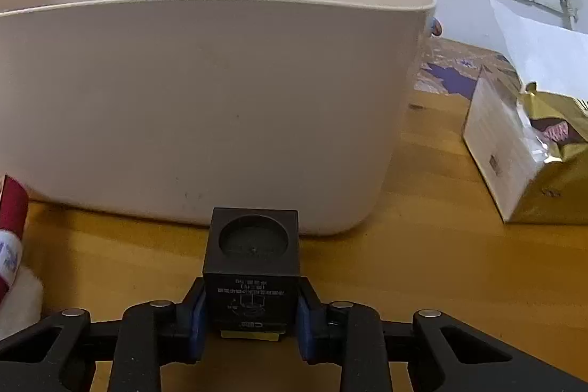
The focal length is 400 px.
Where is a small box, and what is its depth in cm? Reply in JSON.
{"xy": [251, 267], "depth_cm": 11.8}
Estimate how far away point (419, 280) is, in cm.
18.0
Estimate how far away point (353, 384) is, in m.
0.063
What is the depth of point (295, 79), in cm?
12.9
